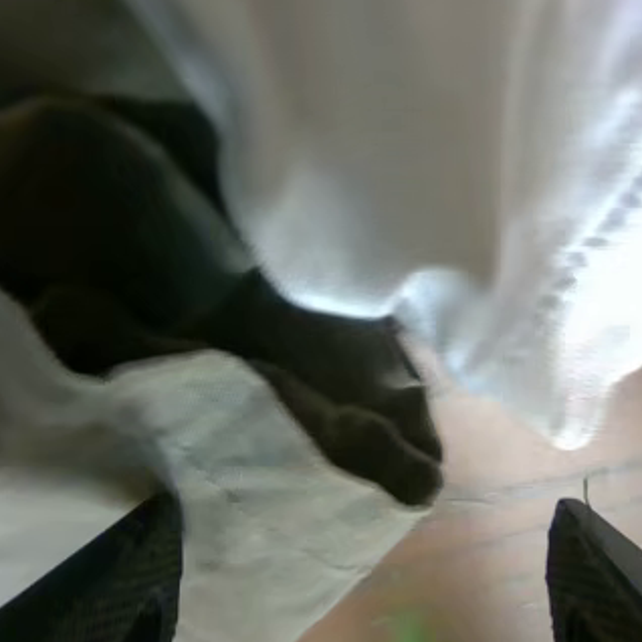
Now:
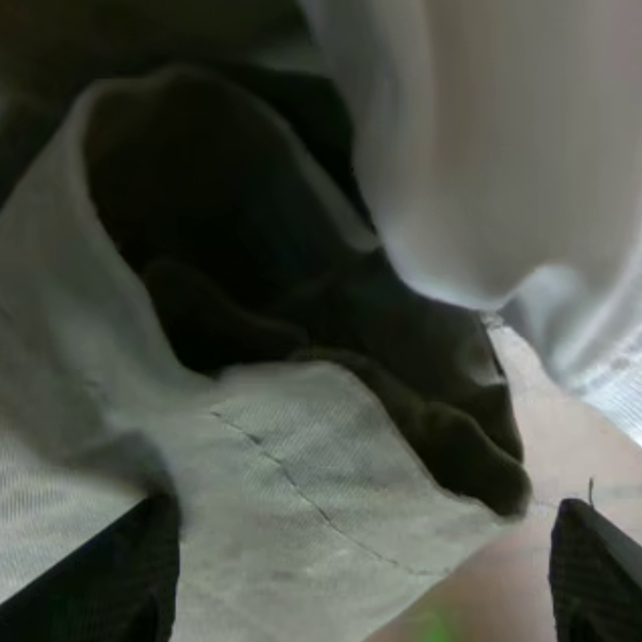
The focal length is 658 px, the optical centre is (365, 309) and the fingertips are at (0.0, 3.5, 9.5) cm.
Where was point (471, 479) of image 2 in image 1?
[386, 476]
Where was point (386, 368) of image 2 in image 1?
[296, 376]
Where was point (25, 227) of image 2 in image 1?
out of view
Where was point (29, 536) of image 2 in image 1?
out of view
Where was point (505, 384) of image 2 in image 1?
[421, 387]
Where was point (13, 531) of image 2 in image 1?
out of view
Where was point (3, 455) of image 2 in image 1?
out of view
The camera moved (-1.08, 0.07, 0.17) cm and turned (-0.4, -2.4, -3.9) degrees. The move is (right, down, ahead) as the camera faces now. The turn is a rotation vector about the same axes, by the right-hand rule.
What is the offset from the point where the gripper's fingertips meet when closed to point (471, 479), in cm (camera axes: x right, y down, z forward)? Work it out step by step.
In image 1: (386, 476)
Lens distortion: small
Without the rotation = (386, 476) rotated by (0.4, 2.4, 3.9) degrees = (402, 473)
Parallax in x = 402 - 471 = -69 px
Pixels from centre = 402 - 365 = 37 px
Depth = (focal length · move right - pixels from centre · move ahead) / parallax = (658 · (-1.08) - 37 · 0.17) / (-69) = (-710.64 - 6.29) / (-69) = -716.93 / (-69) = 10.4 cm
Right of the camera = (x - centre x) · depth / focal length = (471 - 365) · 10.4 / 658 = 1.7 cm
Down from the camera = (y - centre y) · depth / focal length = (479 - 309) · 10.4 / 658 = 2.7 cm
From the fingertips = (right, down, depth) - fingertips = (1.7, 2.7, 10.4) - (0.0, 3.5, 9.5) = (1.7, -0.8, 0.9) cm
Between the fingers? maybe
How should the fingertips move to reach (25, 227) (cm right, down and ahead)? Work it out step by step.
In image 1: out of view, so can't triangulate
Estimated depth ≈ 8.0 cm
Right of the camera = (x - centre x) · depth / focal length = (25 - 365) · 8.0 / 658 = -4.1 cm
Down from the camera = (y - centre y) · depth / focal length = (227 - 309) · 8.0 / 658 = -1.0 cm
From the fingertips = (right, down, depth) - fingertips = (-4.1, -1.0, 8.0) - (0.0, 3.5, 9.5) = (-4.1, -4.5, -1.5) cm
Between the fingers? no
